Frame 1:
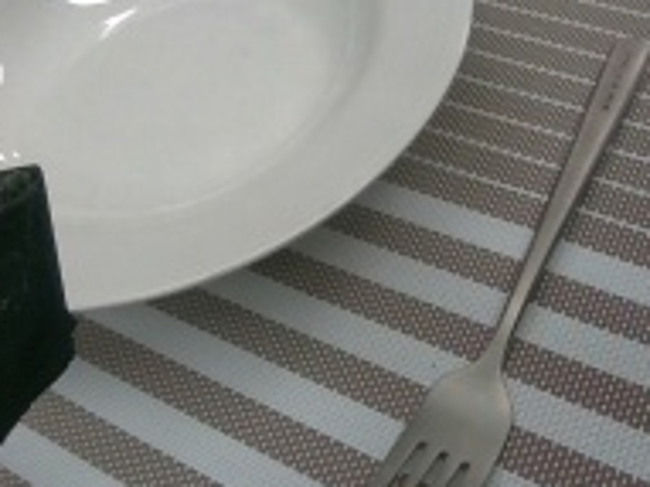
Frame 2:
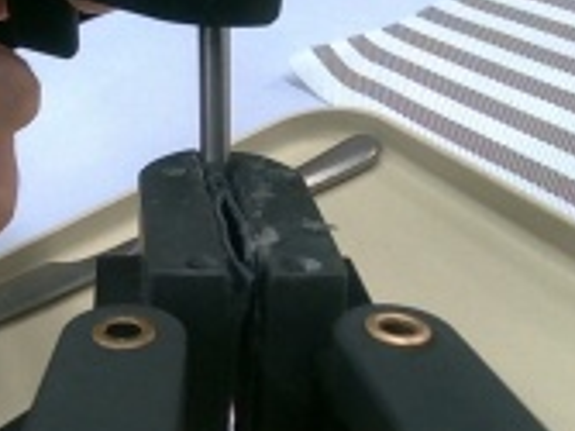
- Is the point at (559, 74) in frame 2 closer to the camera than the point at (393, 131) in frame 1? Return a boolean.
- false
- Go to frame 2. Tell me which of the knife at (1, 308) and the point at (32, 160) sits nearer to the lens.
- the knife at (1, 308)
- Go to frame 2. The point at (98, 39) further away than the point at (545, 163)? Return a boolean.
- true
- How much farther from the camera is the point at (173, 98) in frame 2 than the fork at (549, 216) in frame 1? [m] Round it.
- 0.16m
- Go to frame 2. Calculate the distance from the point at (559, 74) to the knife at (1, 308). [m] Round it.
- approx. 0.25m
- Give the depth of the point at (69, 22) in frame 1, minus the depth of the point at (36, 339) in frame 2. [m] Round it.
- 0.04m
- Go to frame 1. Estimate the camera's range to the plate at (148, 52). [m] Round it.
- approx. 0.28m
